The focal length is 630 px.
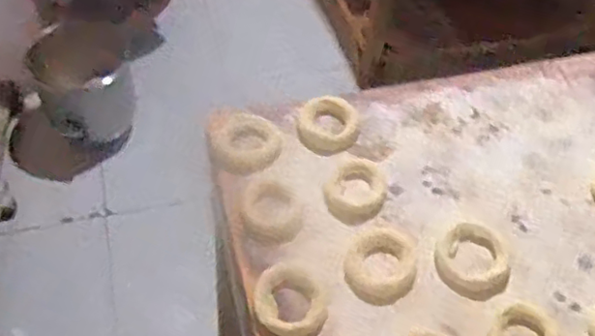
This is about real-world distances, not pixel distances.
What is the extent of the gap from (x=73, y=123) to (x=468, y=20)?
1292 millimetres

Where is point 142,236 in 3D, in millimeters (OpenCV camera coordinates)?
(-417, 185, 1680)

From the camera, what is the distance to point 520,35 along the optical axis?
82.02 inches

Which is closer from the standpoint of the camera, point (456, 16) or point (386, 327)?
point (386, 327)

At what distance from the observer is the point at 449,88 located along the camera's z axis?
68.1cm

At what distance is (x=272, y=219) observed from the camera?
56.6 centimetres

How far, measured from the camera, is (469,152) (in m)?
0.631

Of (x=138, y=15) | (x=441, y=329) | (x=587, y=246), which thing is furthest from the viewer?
(x=138, y=15)

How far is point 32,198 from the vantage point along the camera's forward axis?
68.10 inches

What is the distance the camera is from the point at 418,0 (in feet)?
6.479

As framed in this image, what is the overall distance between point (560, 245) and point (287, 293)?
252 millimetres

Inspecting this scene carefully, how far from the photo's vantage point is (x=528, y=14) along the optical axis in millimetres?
2049

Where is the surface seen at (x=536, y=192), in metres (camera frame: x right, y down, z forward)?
(0.228, 0.023, 0.608)

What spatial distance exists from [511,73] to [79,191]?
1371 millimetres

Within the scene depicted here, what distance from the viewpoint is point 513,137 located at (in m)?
0.648

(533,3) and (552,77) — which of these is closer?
(552,77)

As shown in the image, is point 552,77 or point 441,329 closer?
point 441,329

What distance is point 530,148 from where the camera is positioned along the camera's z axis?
0.641 metres

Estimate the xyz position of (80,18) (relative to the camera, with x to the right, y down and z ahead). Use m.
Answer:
(-0.639, -0.439, 1.822)

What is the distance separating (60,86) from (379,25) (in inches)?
38.56

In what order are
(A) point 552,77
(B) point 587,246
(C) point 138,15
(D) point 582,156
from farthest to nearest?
(C) point 138,15, (A) point 552,77, (D) point 582,156, (B) point 587,246

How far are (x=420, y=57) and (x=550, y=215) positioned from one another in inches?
60.44

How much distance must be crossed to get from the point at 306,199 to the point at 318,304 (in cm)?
10.8
